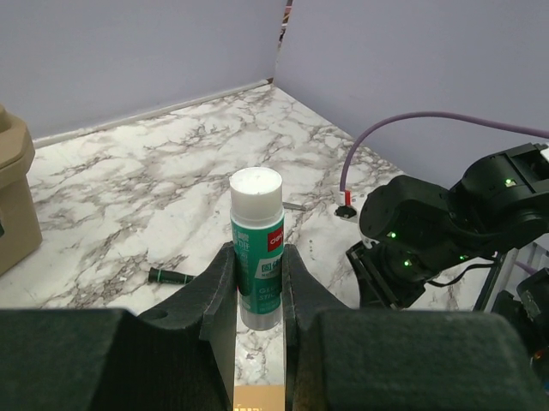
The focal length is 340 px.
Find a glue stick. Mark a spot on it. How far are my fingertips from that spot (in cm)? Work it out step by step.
Where the fingertips would meet: at (262, 252), depth ~ 14.9 cm
Glue stick: at (256, 186), depth ~ 11.0 cm
Forward = object depth - fingertip depth = 11.0 - 14.9 = -3.9 cm
Right of the fingertips ~ 0.0 cm
Down from the fingertips ~ -2.6 cm
Distance = sqrt(forward**2 + right**2 + down**2) = sqrt((-3.9)**2 + 0.0**2 + (-2.6)**2) = 4.7 cm
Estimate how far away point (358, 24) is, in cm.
77.2
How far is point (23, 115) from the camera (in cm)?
54.9
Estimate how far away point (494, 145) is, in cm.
69.0
